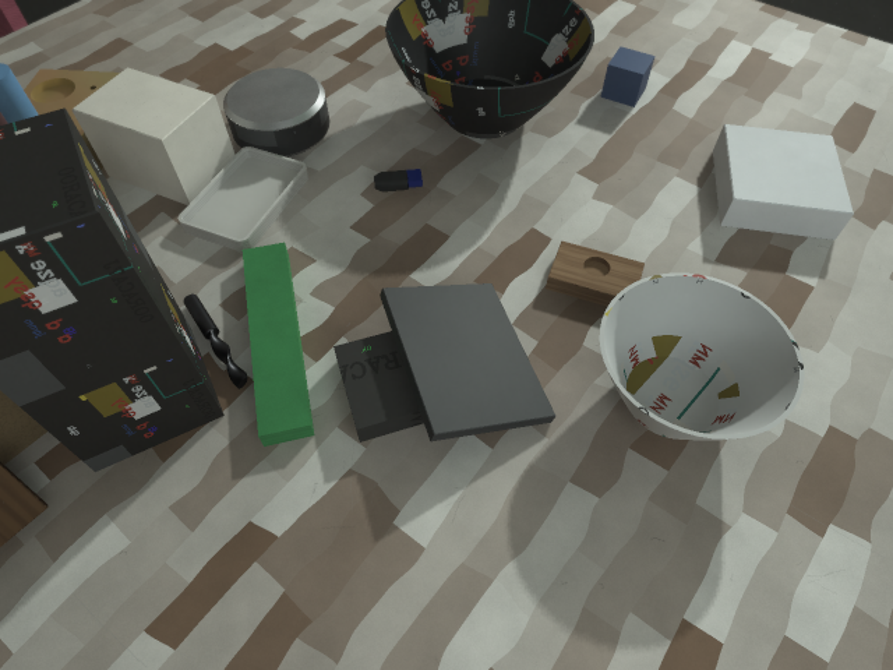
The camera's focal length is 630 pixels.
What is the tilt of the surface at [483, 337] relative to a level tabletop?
18 degrees
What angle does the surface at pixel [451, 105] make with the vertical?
29 degrees
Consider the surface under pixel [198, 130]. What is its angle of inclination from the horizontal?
90 degrees
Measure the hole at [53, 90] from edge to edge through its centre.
3.6 cm
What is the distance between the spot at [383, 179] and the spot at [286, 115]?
9.6 cm
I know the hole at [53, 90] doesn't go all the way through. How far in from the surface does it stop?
0.7 cm
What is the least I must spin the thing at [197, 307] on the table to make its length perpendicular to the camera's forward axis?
54 degrees
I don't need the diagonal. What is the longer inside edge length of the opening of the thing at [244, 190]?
9.1 cm
